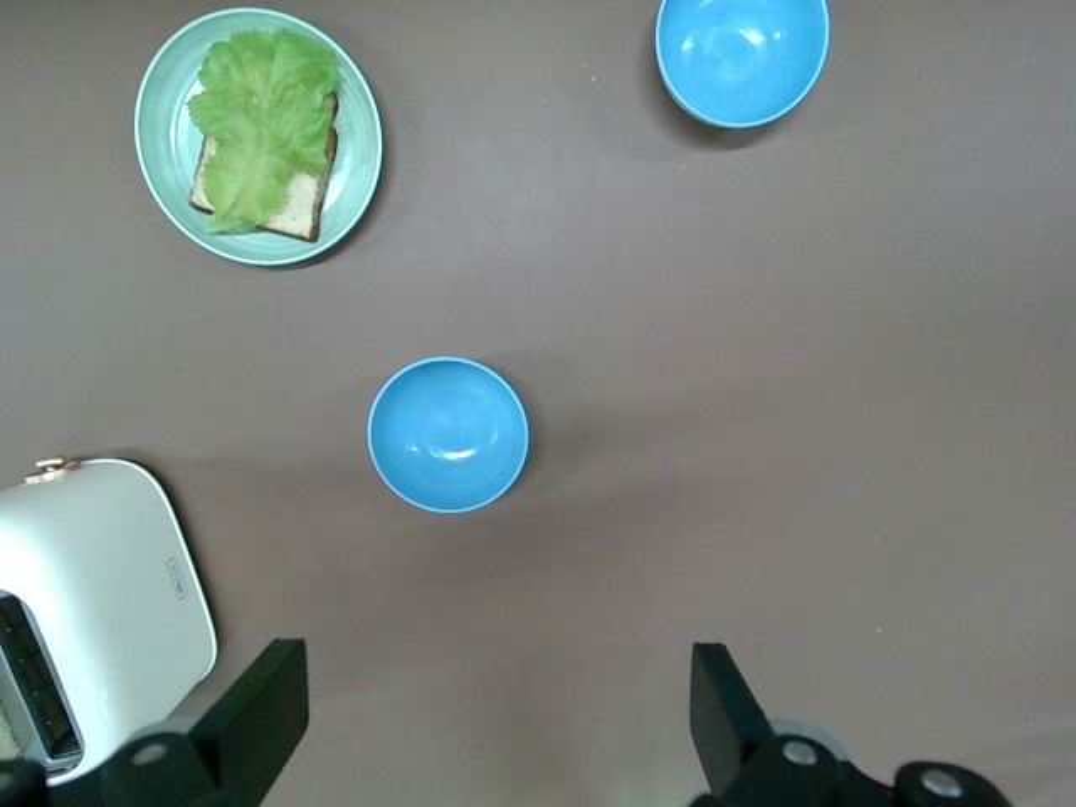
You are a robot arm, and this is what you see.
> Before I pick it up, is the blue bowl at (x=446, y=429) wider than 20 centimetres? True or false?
false
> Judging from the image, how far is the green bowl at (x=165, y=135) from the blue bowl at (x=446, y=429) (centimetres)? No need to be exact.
34 centimetres
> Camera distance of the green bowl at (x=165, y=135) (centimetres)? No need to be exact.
54 centimetres
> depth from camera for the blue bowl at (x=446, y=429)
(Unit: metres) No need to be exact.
0.59 metres
